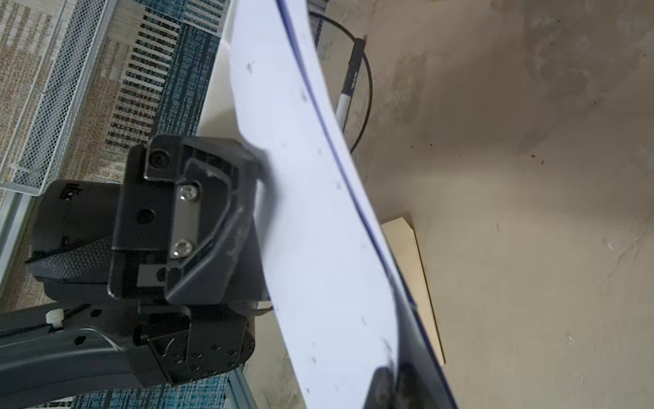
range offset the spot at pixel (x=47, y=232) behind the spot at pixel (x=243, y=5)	4.6 inches
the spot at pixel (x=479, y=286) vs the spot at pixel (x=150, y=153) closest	The spot at pixel (x=150, y=153)
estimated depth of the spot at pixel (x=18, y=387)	11.4 inches
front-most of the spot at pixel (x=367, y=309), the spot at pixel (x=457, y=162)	The spot at pixel (x=367, y=309)
